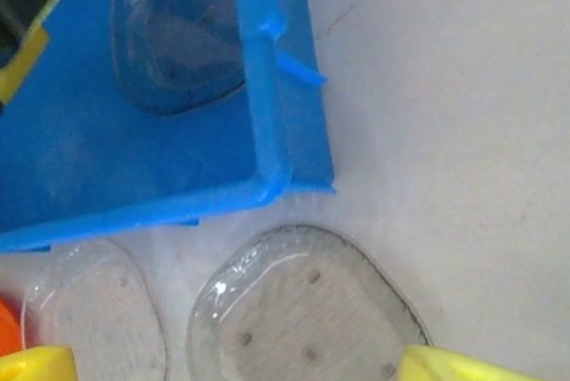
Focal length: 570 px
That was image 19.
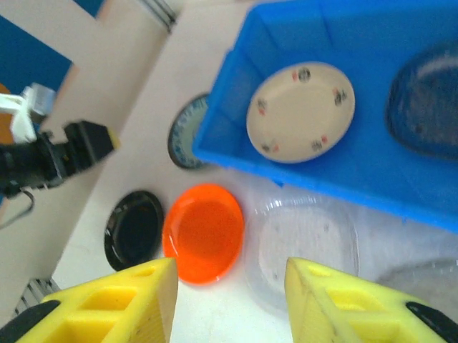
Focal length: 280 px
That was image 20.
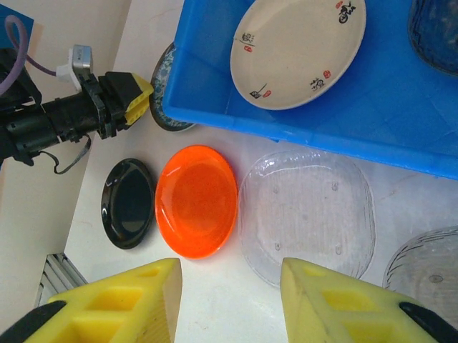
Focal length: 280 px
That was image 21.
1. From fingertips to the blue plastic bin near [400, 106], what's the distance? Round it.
24 centimetres.
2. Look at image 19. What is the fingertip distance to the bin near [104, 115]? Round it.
37 centimetres.
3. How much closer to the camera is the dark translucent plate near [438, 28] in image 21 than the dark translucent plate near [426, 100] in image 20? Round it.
10 centimetres.
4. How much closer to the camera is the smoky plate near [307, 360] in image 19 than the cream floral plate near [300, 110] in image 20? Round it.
7 centimetres.
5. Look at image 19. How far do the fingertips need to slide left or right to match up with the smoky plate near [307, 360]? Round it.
Right by 4 centimetres.
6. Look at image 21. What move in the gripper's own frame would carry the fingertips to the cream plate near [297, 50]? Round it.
Right by 7 centimetres, up by 5 centimetres, forward by 27 centimetres.
